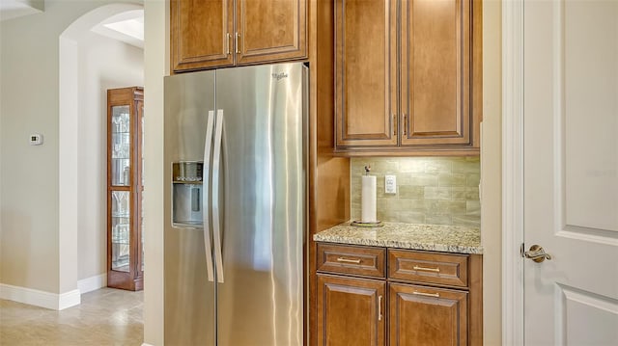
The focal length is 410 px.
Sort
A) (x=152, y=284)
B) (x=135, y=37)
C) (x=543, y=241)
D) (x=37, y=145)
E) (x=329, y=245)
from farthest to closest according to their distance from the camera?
1. (x=135, y=37)
2. (x=37, y=145)
3. (x=152, y=284)
4. (x=329, y=245)
5. (x=543, y=241)

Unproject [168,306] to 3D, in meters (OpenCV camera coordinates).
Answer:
(-0.85, 0.81, 2.49)

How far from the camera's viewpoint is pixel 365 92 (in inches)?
91.7

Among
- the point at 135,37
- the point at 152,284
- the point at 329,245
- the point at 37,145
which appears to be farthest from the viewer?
the point at 135,37

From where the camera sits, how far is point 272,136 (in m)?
2.19

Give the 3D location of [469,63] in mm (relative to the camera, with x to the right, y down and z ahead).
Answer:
(818, -560, 2090)

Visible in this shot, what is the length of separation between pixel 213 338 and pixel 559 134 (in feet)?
6.59

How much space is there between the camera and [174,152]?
2.46 metres

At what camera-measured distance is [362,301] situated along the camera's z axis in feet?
6.79

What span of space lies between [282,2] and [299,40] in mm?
248

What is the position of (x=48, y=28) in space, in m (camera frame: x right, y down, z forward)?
(-2.38, -1.32, 3.75)

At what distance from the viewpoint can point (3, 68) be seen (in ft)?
13.4

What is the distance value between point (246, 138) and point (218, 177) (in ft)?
0.91

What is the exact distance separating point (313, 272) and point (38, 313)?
9.40 feet

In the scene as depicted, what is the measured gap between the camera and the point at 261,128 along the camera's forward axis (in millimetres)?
2205

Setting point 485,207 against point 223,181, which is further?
point 223,181

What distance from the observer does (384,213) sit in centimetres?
264

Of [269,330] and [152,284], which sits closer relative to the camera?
[269,330]

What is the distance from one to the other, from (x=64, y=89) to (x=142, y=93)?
2.28 ft

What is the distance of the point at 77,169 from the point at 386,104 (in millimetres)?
3221

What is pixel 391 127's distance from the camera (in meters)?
2.27

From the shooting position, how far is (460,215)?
243 cm

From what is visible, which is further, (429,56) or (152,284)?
(152,284)
